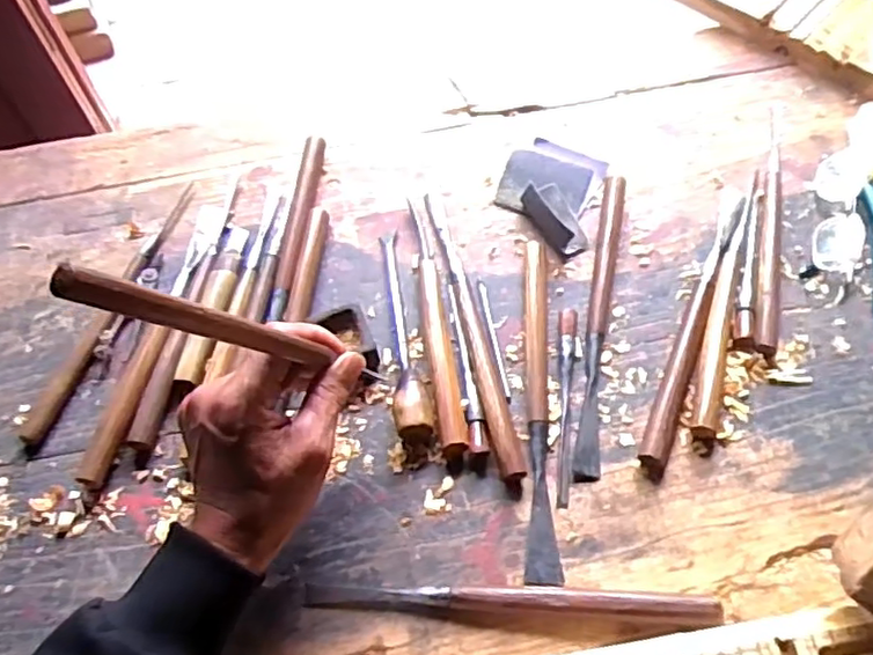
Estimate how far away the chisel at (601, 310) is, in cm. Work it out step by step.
Edges: (613, 175), (584, 483)
Actual span ≈ 23.3 cm
Span in pixels = √((613 - 584)² + (483 - 175)²) = 309 px
Focal length ≈ 730 px
Depth = focal length · actual span / span in pixels = 730 · 23.3 / 309 = 55.0 cm
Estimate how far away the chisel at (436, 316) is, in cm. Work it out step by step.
Edges: (414, 198), (457, 463)
Actual span ≈ 20.4 cm
Span in pixels = √((457 - 414)² + (463 - 198)²) = 268 px
Depth = focal length · actual span / span in pixels = 730 · 20.4 / 268 = 55.6 cm
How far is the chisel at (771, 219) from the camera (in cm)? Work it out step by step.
Edges: (777, 111), (763, 355)
Actual span ≈ 19.8 cm
Span in pixels = √((777 - 763)² + (355 - 111)²) = 244 px
Depth = focal length · actual span / span in pixels = 730 · 19.8 / 244 = 59.2 cm
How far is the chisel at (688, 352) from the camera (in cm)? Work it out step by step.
Edges: (732, 189), (646, 476)
Actual span ≈ 22.6 cm
Span in pixels = √((732 - 646)² + (476 - 189)²) = 300 px
Depth = focal length · actual span / span in pixels = 730 · 22.6 / 300 = 55.0 cm
